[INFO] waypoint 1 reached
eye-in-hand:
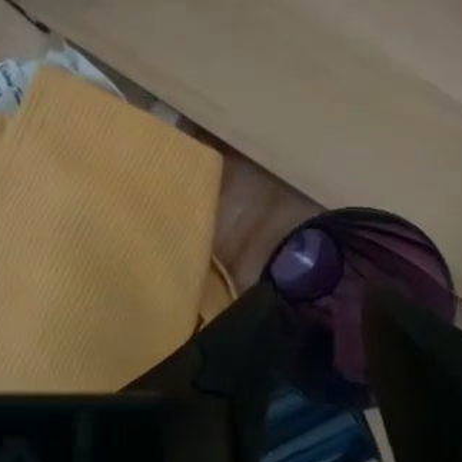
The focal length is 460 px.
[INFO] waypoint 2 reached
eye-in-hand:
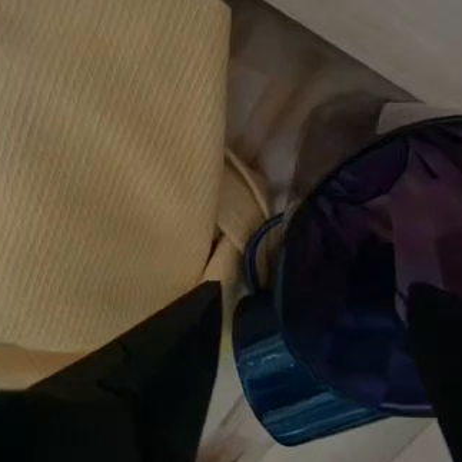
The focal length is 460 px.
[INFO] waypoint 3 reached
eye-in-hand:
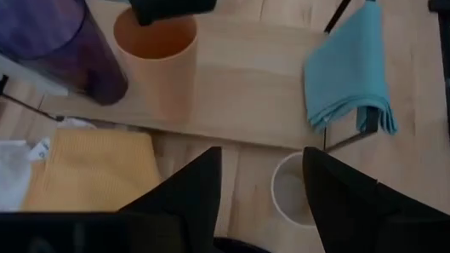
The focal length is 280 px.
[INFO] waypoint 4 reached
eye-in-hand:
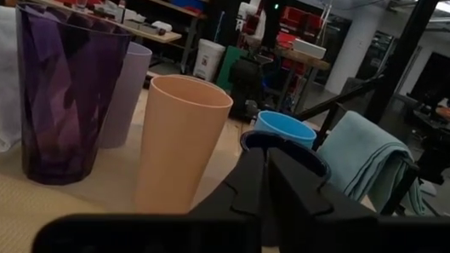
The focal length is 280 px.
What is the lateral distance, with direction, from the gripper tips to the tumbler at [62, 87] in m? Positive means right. -0.171
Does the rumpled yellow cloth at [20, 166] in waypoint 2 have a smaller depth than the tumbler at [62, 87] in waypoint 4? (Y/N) Y
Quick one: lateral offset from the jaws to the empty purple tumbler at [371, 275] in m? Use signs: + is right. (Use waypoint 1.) 0.028
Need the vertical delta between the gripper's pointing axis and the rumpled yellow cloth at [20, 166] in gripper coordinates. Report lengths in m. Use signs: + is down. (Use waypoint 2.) -0.013
